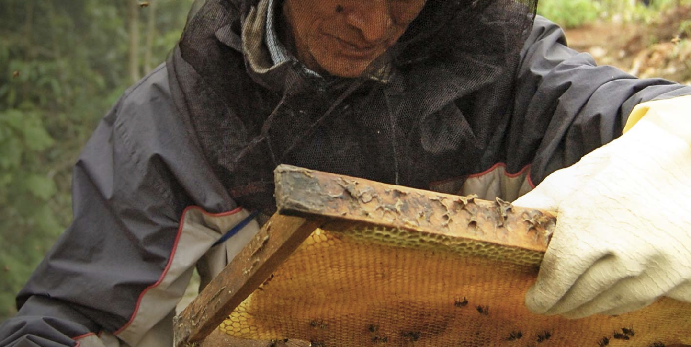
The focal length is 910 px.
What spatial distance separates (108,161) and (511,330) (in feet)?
3.62

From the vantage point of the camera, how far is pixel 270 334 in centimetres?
186

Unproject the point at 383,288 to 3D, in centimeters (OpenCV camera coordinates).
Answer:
(7, 21, 171)

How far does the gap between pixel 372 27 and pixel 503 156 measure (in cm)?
49

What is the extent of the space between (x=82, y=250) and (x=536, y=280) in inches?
48.1

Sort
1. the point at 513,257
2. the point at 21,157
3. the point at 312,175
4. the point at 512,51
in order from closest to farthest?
1. the point at 312,175
2. the point at 513,257
3. the point at 512,51
4. the point at 21,157

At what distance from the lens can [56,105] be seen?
22.4ft

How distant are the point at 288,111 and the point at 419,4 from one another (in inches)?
16.3

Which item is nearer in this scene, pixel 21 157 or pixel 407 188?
pixel 407 188

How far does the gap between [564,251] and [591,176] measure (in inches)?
7.9

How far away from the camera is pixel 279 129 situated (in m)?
2.24

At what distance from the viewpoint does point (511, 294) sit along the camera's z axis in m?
1.72

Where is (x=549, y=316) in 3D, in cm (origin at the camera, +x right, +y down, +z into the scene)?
(40, 28, 184)

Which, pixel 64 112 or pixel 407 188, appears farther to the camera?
pixel 64 112

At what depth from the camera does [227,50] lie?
7.53 feet

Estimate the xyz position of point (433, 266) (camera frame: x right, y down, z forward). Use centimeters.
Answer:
(15, 16, 158)

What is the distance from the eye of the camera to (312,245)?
1521 millimetres

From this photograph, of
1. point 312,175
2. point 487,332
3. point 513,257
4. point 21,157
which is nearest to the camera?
point 312,175

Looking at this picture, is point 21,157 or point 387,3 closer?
point 387,3

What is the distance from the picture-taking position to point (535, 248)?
1457mm

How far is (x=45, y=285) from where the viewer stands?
228cm

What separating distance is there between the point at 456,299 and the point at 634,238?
1.29ft

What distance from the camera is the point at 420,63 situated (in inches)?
91.0
